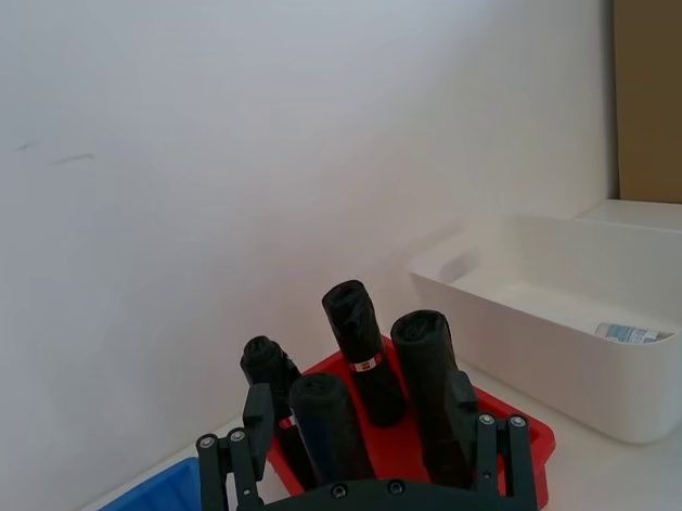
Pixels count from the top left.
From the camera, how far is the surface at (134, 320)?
about 457 mm
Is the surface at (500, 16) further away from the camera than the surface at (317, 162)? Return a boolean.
true
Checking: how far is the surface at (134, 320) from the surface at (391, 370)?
about 277 mm
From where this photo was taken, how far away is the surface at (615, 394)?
about 330 mm
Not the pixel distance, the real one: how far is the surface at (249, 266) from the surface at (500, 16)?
about 511 mm
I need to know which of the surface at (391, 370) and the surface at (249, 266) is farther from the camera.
the surface at (249, 266)
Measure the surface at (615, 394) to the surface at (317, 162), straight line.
about 387 mm
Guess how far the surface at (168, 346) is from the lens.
about 477 mm
